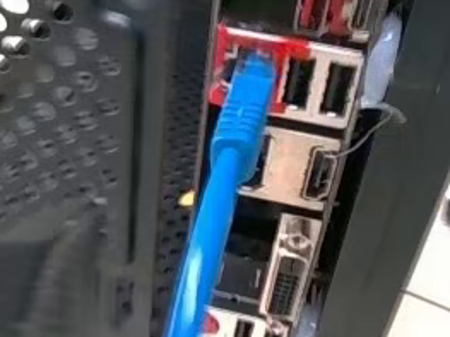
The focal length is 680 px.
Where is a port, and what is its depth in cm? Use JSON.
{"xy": [341, 76], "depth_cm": 14.8}
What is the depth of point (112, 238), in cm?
18.3
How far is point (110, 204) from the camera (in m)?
0.175
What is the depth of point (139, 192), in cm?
17.2
